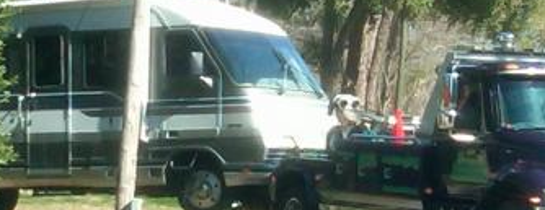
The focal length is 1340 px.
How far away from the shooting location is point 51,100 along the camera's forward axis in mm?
18583

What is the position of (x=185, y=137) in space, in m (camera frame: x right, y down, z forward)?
(-1.14, 0.43, 17.59)

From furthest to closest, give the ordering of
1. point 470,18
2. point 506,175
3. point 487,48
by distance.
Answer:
point 470,18, point 487,48, point 506,175

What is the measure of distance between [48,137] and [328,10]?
31.3 ft

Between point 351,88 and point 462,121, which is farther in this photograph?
point 351,88

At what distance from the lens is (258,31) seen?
1847 cm

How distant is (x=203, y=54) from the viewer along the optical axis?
17.5m

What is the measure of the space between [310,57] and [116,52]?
27712 mm

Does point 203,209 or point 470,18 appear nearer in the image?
point 203,209

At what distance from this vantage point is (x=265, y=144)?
17240 millimetres

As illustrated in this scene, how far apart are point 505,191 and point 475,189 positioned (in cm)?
46

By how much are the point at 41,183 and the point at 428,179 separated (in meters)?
6.32

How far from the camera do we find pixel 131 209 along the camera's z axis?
1629cm

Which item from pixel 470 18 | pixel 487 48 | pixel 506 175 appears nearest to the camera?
pixel 506 175

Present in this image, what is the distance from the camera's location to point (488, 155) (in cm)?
1427

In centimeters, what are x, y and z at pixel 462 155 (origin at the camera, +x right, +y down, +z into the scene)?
(209, 56, 1463)

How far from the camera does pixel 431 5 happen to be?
26.3 m

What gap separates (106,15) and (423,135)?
509 centimetres

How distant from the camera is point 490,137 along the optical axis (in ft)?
47.1

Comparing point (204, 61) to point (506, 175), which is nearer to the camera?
point (506, 175)

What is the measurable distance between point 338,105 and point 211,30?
6.54ft

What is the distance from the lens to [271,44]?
18.5 metres

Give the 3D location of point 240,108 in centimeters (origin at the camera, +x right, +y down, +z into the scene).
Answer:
(-41, 4, 1721)
